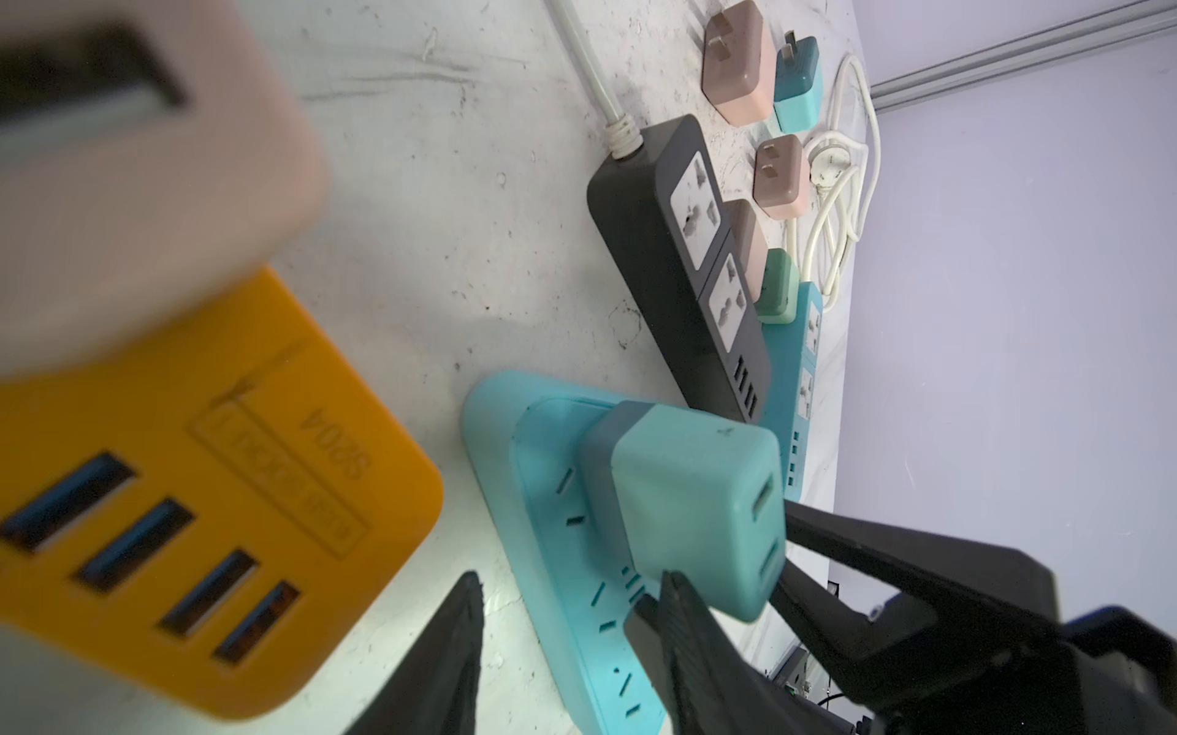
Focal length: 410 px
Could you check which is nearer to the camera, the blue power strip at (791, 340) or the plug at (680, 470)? The plug, it seems.
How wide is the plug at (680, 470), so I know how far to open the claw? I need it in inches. 2.2 inches wide.
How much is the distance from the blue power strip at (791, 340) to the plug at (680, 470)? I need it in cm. Close to 26.2 centimeters.
